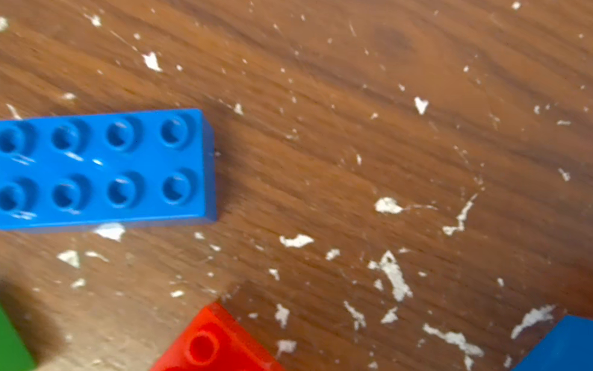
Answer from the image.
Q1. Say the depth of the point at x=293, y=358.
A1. 0.133 m.

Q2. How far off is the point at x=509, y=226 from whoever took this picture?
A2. 0.143 m.

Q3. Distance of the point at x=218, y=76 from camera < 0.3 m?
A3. Yes.

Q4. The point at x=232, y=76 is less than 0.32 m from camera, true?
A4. Yes.

